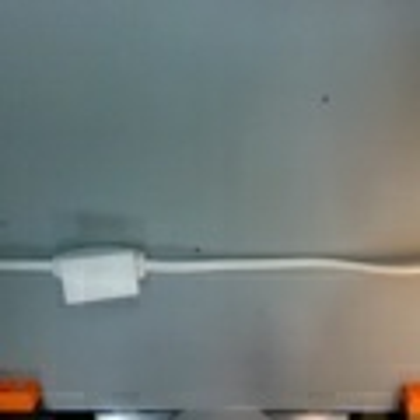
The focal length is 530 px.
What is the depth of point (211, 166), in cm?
32.8
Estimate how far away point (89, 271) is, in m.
0.327
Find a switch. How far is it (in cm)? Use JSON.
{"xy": [96, 274], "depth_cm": 32.8}
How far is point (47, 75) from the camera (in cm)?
31.2
